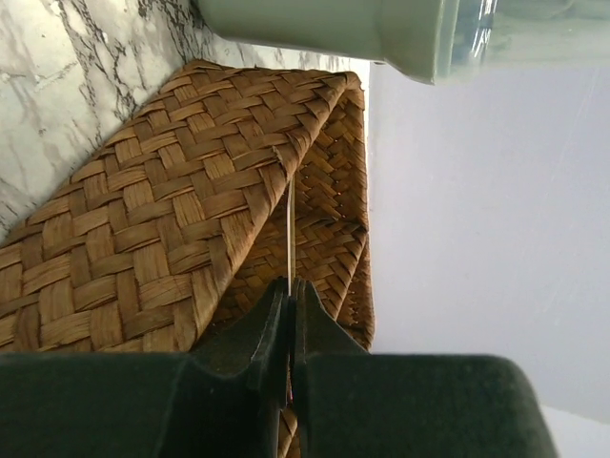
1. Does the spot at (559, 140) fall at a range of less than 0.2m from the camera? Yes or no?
No
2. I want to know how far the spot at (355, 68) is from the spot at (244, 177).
0.335m
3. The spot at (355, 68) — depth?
0.397m
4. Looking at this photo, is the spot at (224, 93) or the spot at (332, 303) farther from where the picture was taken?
The spot at (332, 303)
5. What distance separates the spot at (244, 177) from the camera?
0.111m
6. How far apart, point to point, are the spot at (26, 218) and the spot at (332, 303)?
0.140m
